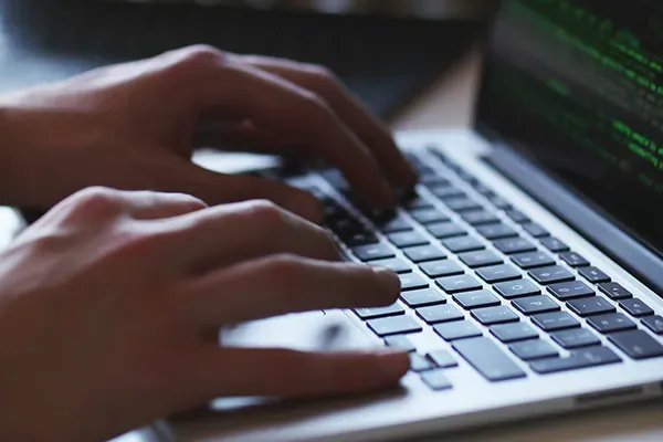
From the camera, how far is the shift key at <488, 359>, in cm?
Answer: It's about 58.1 centimetres away.
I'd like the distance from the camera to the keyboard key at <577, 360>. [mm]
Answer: 581 millimetres or so.
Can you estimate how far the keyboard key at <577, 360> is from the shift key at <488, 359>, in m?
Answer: Around 0.034 metres, point to point.
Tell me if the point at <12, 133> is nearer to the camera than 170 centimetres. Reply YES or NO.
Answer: YES
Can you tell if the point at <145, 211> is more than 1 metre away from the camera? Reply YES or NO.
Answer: NO
